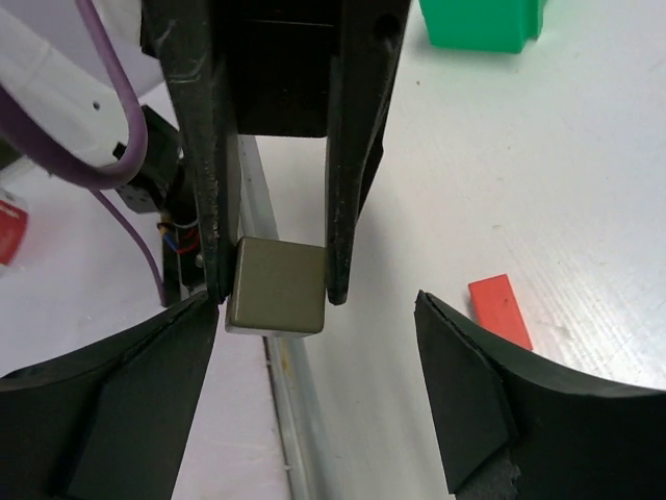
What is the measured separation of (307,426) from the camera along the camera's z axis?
35.5 cm

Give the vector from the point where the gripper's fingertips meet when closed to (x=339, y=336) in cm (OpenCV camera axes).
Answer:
(1.2, 5.8, 22.6)

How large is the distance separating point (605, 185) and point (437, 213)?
13.6 centimetres

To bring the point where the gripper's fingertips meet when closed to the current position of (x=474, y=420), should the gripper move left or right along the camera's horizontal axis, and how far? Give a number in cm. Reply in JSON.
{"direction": "right", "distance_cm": 3.7}

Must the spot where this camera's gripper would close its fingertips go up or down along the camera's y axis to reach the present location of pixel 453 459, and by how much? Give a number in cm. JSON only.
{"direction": "down", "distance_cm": 3.6}

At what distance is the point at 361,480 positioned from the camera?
1.048 ft

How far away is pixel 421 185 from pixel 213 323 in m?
0.302

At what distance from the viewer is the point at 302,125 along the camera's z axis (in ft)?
0.556

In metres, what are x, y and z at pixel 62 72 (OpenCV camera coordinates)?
(-0.219, -0.149, 0.326)

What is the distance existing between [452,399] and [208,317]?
0.269 feet

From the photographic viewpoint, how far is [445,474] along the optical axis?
0.113m

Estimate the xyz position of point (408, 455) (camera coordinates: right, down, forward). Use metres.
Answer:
(0.058, 0.154, 0.313)

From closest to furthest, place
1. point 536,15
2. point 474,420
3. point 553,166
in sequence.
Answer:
point 474,420
point 553,166
point 536,15

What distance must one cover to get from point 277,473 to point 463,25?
464 millimetres

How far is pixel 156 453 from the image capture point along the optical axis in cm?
9.8

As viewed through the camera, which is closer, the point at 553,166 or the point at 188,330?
the point at 188,330

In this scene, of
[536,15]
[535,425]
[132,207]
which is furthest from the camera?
[132,207]

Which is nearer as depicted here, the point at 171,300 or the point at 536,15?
the point at 536,15

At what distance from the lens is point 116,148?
0.365m

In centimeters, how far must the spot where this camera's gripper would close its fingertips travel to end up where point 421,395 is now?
21.5

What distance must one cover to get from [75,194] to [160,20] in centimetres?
67.7

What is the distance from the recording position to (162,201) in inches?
17.03

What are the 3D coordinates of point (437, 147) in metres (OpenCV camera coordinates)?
(0.105, -0.110, 0.410)

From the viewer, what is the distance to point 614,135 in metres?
0.341

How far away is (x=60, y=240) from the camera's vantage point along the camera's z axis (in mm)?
631
